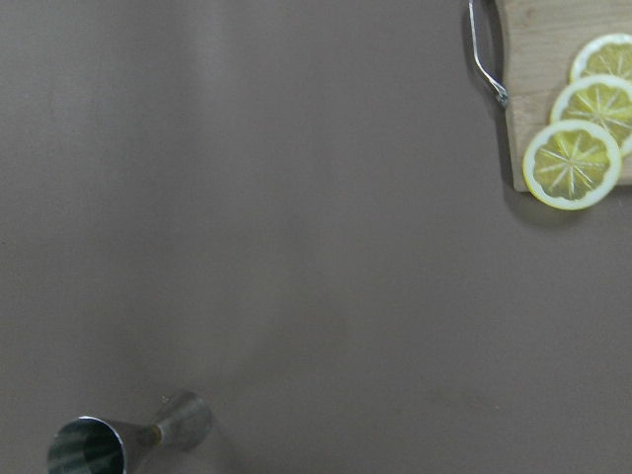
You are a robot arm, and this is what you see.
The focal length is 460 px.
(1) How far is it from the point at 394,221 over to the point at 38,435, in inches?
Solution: 13.2 in.
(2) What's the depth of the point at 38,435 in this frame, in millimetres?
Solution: 372 mm.
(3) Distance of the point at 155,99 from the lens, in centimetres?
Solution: 39.5 cm.
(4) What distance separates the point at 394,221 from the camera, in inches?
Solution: 13.5 in.
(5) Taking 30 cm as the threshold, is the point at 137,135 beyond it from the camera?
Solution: Yep.
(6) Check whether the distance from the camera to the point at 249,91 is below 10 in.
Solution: Nope.
